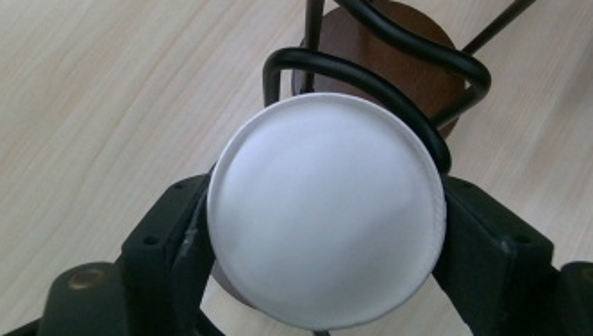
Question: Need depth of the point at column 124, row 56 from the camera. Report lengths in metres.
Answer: It's 0.246 metres away.

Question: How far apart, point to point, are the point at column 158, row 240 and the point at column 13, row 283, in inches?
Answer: About 8.4 inches.

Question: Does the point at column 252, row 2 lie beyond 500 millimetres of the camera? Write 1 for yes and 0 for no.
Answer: 0

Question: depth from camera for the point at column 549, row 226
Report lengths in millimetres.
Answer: Roughly 243 millimetres.

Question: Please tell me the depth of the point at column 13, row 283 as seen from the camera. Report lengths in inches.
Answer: Roughly 8.6 inches from the viewpoint.

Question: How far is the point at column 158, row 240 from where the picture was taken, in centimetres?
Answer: The depth is 7.0 centimetres.

